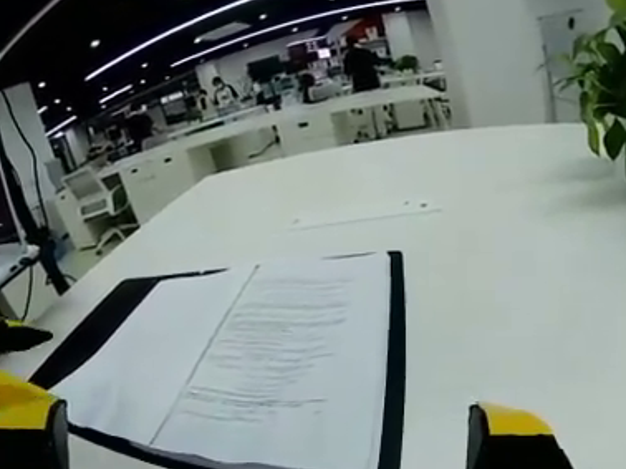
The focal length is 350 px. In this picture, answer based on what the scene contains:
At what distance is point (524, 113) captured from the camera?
7.750 feet

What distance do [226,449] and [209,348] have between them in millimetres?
135

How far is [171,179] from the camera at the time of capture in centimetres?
263.5

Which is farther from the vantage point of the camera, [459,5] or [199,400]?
[459,5]

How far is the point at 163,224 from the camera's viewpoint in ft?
2.730

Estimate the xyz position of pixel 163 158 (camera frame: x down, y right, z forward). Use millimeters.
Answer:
(-636, -1191, 2598)

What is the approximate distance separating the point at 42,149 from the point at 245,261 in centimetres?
498.5

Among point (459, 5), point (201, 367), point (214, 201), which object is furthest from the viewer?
point (459, 5)

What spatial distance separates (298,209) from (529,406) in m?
0.546

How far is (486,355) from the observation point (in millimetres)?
265

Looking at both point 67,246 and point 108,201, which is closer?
point 108,201

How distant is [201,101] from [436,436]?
19.981ft

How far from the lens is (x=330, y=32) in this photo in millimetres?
5920

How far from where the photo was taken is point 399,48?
6.033 meters

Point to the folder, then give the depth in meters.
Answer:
[247,352], 0.324 meters

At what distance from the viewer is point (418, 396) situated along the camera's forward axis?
24.6 centimetres

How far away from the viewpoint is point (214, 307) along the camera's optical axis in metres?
0.413

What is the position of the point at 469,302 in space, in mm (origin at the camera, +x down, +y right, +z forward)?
(66, 163, 331)
